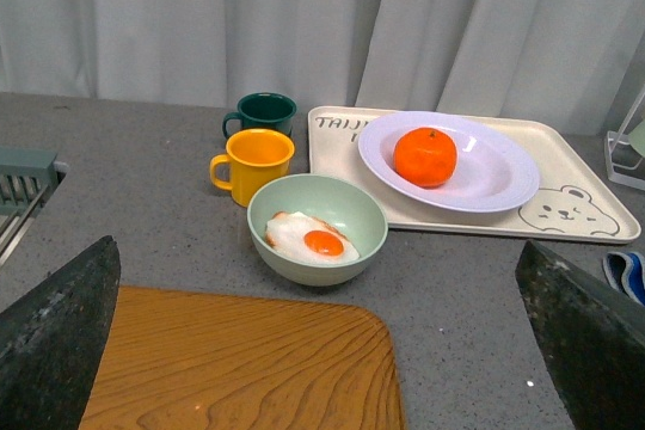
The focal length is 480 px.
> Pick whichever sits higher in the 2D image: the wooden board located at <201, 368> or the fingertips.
The fingertips.
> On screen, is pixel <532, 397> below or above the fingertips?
Below.
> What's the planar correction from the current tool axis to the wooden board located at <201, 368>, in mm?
62 millimeters left; 246 millimeters down.
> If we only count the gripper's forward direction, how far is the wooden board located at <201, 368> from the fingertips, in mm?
Approximately 157 millimeters.
